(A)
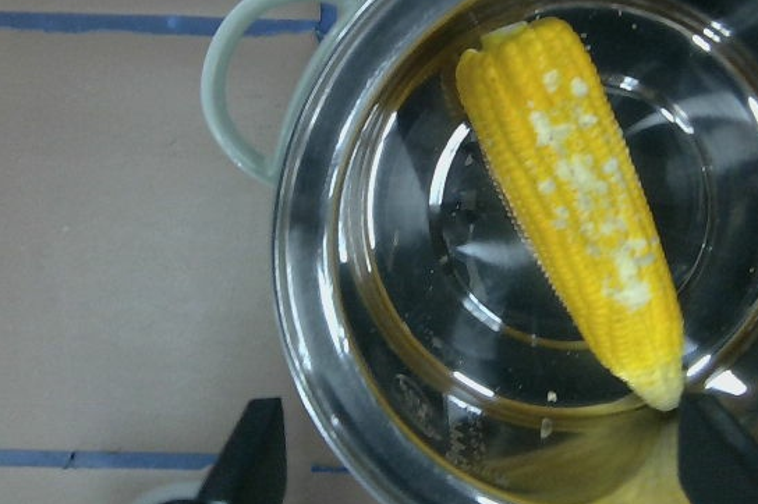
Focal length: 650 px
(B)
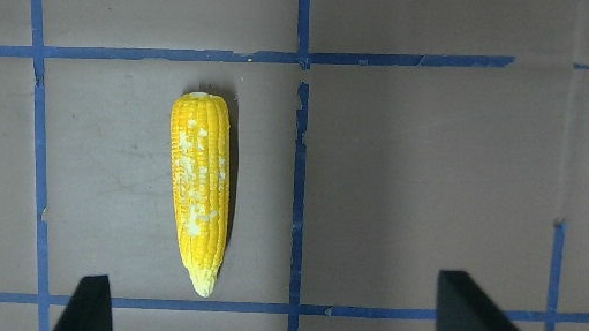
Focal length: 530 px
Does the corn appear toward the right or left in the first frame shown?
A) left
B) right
B
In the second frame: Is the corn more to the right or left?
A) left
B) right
A
